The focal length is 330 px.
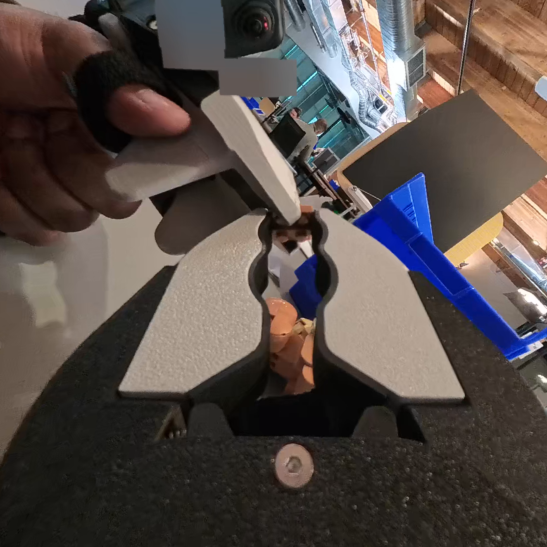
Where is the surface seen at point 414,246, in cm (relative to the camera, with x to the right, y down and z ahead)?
(15.7, -3.4, 35.7)

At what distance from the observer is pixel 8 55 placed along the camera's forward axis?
0.128m

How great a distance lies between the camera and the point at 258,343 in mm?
76

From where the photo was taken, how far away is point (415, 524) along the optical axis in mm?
48

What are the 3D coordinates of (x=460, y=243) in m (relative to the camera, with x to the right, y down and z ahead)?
(0.404, -0.072, 0.686)

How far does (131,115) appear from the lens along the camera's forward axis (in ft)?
0.384

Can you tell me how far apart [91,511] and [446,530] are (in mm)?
47

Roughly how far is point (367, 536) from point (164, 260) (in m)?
0.245

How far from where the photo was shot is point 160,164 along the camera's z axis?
121 millimetres

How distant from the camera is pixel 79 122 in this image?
145mm

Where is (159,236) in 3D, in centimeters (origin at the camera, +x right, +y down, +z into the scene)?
(-5.5, -2.0, 16.6)

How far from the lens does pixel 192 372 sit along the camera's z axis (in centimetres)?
7.1

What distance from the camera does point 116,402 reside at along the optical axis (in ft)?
0.219

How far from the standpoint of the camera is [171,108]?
11.7 cm
